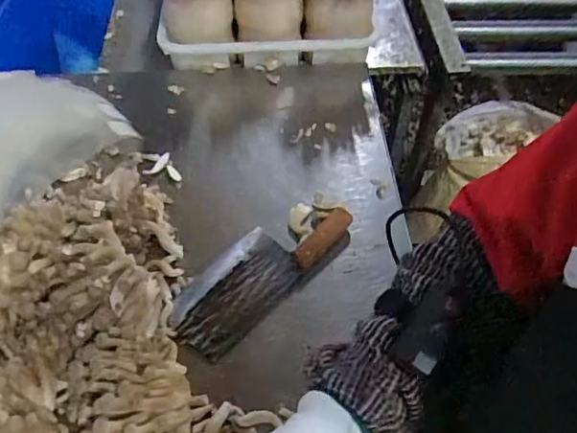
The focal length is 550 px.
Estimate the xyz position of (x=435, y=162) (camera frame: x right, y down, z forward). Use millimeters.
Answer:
(371, -136, 1385)

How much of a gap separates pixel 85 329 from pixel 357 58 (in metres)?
0.78

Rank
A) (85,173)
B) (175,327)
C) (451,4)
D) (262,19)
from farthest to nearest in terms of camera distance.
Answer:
(451,4) > (262,19) > (85,173) > (175,327)

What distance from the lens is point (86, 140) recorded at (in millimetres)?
905

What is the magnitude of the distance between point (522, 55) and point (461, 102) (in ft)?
3.41

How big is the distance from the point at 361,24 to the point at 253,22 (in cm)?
20.8

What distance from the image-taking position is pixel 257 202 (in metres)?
0.88

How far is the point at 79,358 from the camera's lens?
61.4 centimetres

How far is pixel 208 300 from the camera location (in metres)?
0.75

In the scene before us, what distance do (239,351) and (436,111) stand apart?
839mm

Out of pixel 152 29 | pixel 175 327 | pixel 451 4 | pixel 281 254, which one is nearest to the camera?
pixel 175 327

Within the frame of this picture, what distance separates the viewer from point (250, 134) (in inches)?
38.26

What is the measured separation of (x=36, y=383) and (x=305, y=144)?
55.7 centimetres

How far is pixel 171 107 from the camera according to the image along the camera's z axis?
1.02 metres

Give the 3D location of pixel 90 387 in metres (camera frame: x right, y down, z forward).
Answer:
(-0.216, 0.187, 0.601)

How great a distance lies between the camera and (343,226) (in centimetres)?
83.5

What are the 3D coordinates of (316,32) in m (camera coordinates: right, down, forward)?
(0.054, -0.351, 1.047)

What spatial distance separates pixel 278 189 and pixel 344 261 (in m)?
0.18

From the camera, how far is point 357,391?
417 millimetres

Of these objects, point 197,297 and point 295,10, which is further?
point 295,10

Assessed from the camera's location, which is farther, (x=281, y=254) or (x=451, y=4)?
(x=451, y=4)

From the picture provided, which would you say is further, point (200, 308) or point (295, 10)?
point (295, 10)

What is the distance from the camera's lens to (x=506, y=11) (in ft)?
4.57
